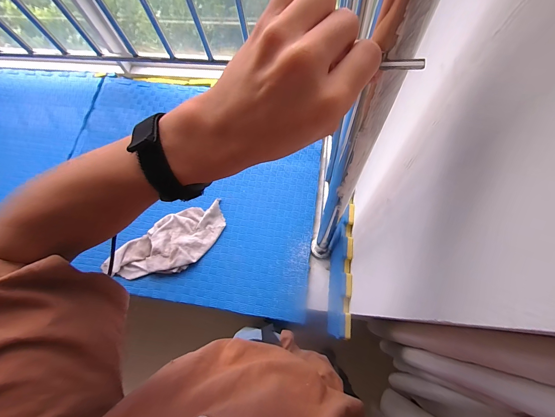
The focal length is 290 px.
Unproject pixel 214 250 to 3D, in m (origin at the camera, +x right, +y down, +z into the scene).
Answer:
(-0.183, 0.121, 0.836)

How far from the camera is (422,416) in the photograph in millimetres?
616

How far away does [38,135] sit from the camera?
1030 mm

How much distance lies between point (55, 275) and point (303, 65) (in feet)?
0.798

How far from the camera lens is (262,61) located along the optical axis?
157 mm

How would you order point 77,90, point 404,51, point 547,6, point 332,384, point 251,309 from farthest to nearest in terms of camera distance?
point 77,90 > point 251,309 > point 332,384 > point 404,51 > point 547,6

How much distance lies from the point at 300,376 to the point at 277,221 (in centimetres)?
50.0

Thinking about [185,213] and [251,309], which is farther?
[185,213]

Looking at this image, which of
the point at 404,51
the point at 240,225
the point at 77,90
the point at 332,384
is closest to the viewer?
the point at 404,51

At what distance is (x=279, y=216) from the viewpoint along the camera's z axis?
2.860 ft

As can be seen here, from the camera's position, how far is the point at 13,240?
0.713 ft

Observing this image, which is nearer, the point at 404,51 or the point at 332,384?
the point at 404,51

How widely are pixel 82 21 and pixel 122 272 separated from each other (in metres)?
0.736

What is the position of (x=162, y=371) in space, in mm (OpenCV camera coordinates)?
(-133, 189, 332)

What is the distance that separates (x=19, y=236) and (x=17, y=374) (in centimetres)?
9.6

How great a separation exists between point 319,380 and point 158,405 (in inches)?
9.29

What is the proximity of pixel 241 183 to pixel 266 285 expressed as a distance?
33.0cm

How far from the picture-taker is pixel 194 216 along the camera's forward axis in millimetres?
868

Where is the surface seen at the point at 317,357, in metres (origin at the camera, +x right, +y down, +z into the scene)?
(0.072, 0.271, 0.523)

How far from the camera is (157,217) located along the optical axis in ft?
2.864

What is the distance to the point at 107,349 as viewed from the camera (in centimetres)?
25.4

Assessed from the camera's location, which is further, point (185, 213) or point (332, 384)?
point (185, 213)

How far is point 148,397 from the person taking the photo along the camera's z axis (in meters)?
0.282
